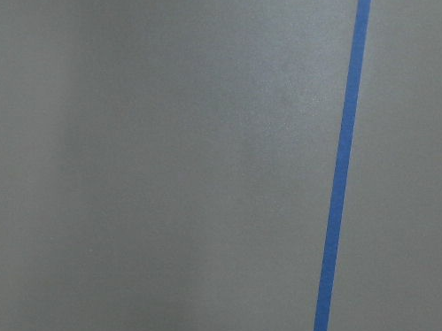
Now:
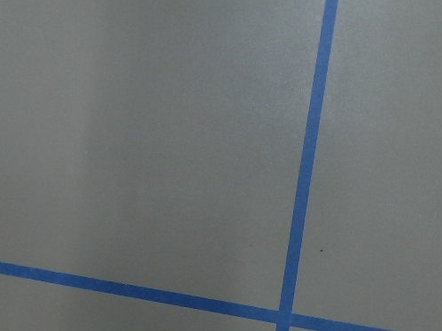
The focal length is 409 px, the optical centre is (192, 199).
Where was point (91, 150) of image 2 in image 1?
[96, 248]
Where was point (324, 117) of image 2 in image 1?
[345, 215]
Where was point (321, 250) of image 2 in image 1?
out of view
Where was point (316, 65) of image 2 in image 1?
[336, 159]
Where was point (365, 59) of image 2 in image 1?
[387, 154]
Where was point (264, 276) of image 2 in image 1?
out of view
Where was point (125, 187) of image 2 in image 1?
[133, 288]
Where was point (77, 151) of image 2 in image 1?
[81, 248]
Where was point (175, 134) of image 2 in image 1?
[188, 231]
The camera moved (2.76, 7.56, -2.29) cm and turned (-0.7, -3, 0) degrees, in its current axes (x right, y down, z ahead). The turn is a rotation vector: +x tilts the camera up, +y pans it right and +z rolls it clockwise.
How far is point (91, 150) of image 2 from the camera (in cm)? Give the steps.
Match in image 1: (96, 248)
Lens distortion: small
Corrected for the turn = (96, 248) rotated by (0.7, 3, 0) degrees = (118, 242)
Disparity in y = 242 − 150 = 92 px
Pixels from centre = 242 − 199 = 43 px
Depth = (focal length × move down − pixels from centre × move ahead) ÷ disparity = (409 × 7.56 − 43 × (-2.29)) ÷ 92 = (3092.04 − (-98.47)) ÷ 92 = 3190.51 ÷ 92 = 34.7 cm
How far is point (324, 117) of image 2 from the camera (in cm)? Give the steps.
Match in image 1: (345, 215)
Lens distortion: small
Corrected for the turn = (345, 215) rotated by (0.7, 3, 0) degrees = (370, 210)
Disparity in y = 210 − 117 = 93 px
Pixels from centre = 210 − 199 = 11 px
Depth = (focal length × move down − pixels from centre × move ahead) ÷ disparity = (409 × 7.56 − 11 × (-2.29)) ÷ 93 = (3092.04 − (-25.19)) ÷ 93 = 3117.23 ÷ 93 = 33.5 cm
